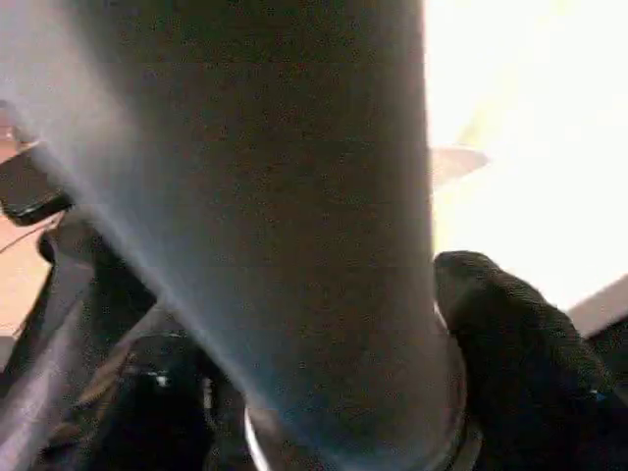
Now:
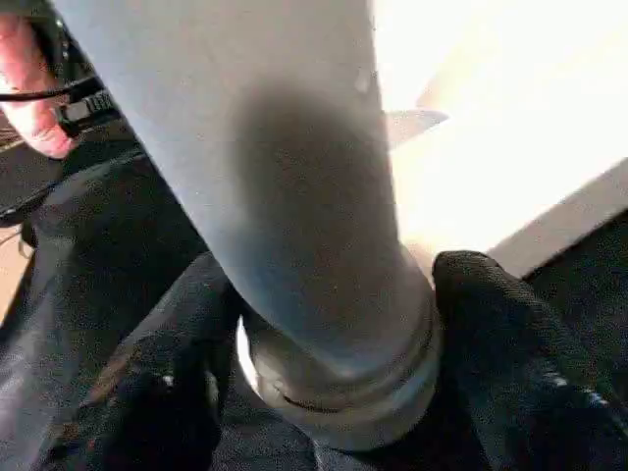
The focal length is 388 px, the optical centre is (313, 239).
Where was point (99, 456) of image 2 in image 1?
on the gripper
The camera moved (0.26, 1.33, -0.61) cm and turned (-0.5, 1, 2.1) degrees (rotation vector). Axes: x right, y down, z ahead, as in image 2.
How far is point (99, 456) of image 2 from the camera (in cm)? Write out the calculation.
In image 1: it moves with the camera, so can't triangulate
Depth ≈ 5.5 cm
